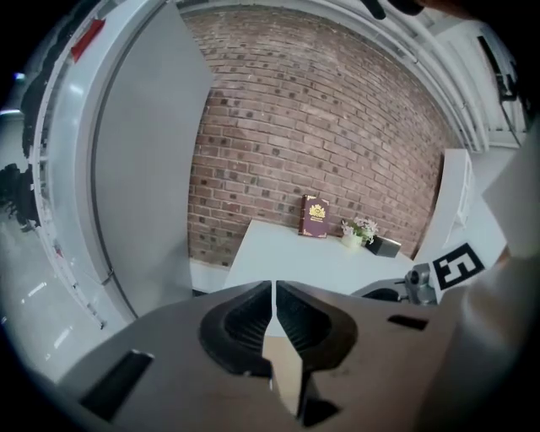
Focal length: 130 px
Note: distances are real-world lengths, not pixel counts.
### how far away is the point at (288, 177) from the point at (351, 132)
498 mm

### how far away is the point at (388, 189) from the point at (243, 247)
1045 mm

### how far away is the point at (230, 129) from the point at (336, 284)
849 mm

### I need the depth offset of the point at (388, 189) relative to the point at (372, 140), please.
99 mm

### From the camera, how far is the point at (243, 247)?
447 mm

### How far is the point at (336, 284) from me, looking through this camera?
353 mm

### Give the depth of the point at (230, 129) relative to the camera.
596 mm

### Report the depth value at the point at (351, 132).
616 mm

